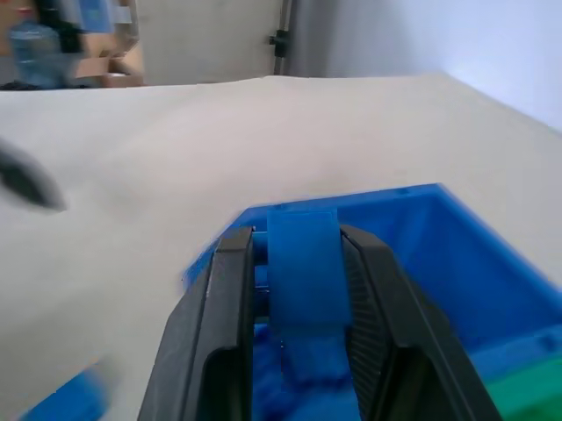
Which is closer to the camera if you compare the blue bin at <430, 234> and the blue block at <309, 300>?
Should be the blue block.
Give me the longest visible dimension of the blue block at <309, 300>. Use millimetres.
30 millimetres.
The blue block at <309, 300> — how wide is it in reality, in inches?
Best guess: 0.7 inches.
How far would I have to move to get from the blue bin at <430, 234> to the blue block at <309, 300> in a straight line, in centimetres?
About 18.6 centimetres.
